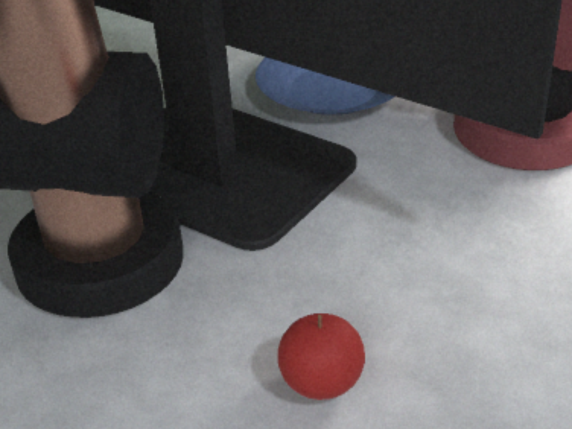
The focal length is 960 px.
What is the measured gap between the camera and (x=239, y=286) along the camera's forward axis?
2.553 ft

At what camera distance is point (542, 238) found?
0.809 meters

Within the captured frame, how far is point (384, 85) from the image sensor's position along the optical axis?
2.413 ft

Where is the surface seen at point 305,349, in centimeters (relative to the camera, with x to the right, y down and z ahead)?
(1.3, 9.1, 64.6)

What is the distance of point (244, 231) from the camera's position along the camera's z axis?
819 mm

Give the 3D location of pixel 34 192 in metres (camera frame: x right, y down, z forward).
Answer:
(-0.190, -0.016, 0.733)

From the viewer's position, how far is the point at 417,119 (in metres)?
0.967

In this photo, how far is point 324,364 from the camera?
641mm

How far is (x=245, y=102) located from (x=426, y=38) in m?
0.348

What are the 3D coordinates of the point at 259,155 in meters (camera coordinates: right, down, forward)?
(-0.025, -0.055, 0.910)

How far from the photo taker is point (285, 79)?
1.027 meters

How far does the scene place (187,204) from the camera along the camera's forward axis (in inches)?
33.63

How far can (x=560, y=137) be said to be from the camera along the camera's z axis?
0.866 metres
